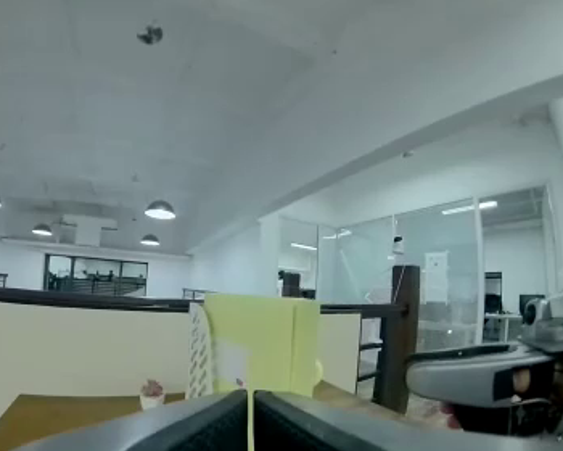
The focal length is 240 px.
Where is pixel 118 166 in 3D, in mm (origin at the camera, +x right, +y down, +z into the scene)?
(-2977, -1222, 3964)

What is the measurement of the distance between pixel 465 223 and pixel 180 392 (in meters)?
3.677

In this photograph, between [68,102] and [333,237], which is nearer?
[68,102]

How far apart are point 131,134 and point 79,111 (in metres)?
0.841

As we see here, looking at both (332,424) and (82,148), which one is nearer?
(332,424)

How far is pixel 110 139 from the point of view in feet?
10.941

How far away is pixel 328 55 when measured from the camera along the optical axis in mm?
2542

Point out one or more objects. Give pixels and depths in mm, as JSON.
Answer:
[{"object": "folder", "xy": [264, 339], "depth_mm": 249}]

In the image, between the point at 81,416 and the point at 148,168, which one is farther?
the point at 148,168

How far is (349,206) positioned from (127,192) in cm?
459.9

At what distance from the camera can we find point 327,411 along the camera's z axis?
74 millimetres

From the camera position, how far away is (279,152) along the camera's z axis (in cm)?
308.6

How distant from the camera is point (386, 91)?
1.887 meters

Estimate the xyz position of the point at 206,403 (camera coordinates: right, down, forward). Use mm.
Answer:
(-28, 69, 75)

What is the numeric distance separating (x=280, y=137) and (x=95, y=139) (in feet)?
9.705

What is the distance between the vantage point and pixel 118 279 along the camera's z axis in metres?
4.764

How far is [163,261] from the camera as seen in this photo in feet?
17.379

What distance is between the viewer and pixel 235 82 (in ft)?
9.392
